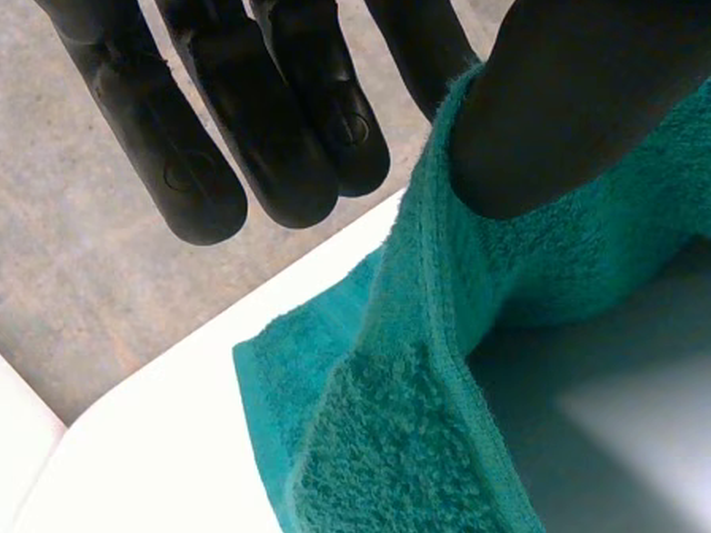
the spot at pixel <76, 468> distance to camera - 0.50 m
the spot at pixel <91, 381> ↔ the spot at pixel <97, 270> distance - 0.12 m
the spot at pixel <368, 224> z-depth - 0.60 m
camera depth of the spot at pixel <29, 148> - 0.58 m
